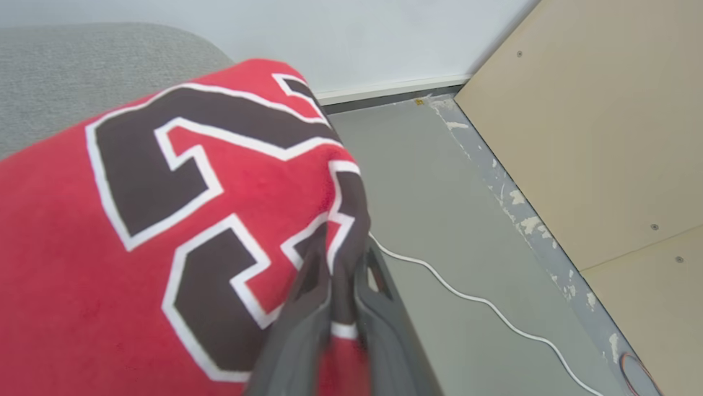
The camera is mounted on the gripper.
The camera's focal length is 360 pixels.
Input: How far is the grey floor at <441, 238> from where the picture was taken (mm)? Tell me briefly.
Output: Measured from the camera, the grey floor at <441, 238> is 769 millimetres away.
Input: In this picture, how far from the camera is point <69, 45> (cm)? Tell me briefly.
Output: Looking through the camera, point <69, 45> is about 26.3 centimetres away.
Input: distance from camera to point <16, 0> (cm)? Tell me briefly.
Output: The camera is separated from point <16, 0> by 34.0 centimetres.
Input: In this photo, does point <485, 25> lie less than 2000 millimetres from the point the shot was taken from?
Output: yep
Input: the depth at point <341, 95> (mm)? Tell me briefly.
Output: Seen from the camera, point <341, 95> lies at a depth of 737 millimetres.
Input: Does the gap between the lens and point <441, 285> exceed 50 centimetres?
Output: yep
